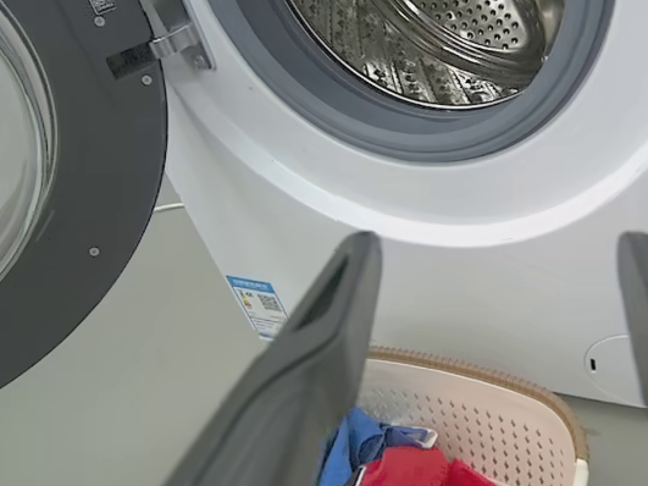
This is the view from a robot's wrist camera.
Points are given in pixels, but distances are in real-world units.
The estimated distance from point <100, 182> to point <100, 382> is 0.48 m.
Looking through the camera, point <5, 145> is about 0.51 m away.
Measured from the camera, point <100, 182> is 0.56 m away.
